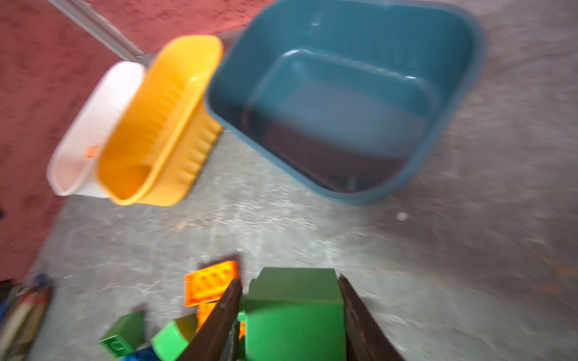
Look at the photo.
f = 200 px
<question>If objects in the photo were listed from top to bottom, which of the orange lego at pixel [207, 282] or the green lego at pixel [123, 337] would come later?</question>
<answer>the green lego</answer>
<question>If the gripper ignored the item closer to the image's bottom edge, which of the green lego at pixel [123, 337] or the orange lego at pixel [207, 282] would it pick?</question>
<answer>the orange lego</answer>
